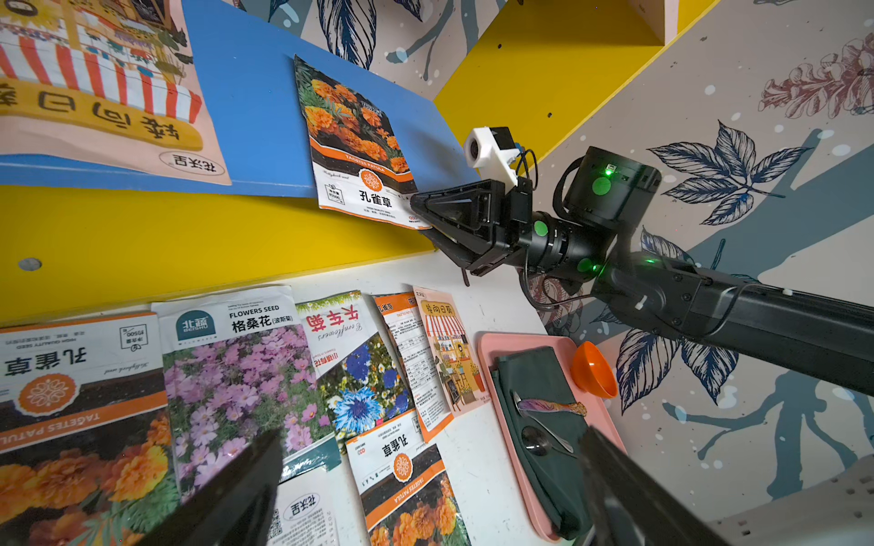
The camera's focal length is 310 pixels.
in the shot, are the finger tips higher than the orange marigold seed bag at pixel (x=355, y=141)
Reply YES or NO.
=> NO
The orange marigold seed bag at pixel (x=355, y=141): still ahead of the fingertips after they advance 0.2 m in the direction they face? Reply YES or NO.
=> YES
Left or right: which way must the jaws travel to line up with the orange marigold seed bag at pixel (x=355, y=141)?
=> left
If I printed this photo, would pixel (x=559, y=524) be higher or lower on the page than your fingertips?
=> lower
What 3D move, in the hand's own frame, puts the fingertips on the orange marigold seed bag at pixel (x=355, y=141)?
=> left: 0.073 m, then up: 0.055 m, then forward: 0.254 m
